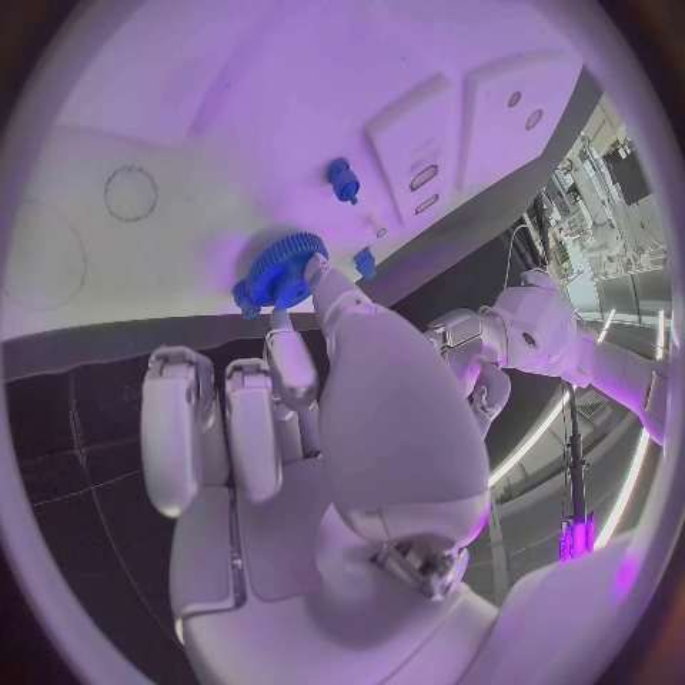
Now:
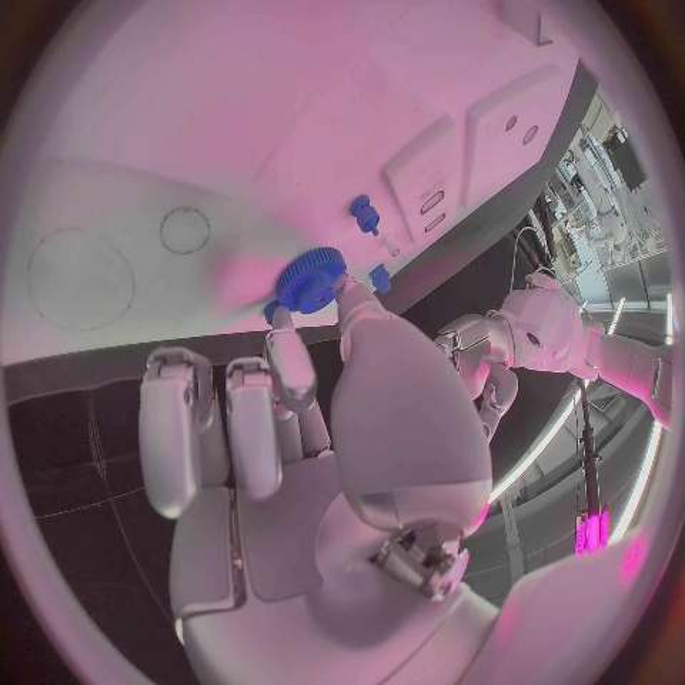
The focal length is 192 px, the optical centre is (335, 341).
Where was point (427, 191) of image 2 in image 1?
[418, 163]
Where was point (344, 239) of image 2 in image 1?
[321, 211]
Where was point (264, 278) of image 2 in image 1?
[228, 253]
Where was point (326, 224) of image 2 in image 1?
[296, 191]
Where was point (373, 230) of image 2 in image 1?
[351, 199]
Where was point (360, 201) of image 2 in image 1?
[337, 165]
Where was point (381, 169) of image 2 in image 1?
[363, 127]
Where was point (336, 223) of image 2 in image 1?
[308, 191]
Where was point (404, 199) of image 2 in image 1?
[391, 167]
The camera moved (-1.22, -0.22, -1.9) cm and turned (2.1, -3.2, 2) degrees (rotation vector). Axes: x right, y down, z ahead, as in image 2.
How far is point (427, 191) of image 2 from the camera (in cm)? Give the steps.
In image 1: (418, 163)
Lens distortion: too large to triangulate
Depth: about 12.0 cm
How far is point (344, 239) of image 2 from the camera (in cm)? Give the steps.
In image 1: (321, 211)
Lens distortion: too large to triangulate
Depth: about 13.9 cm
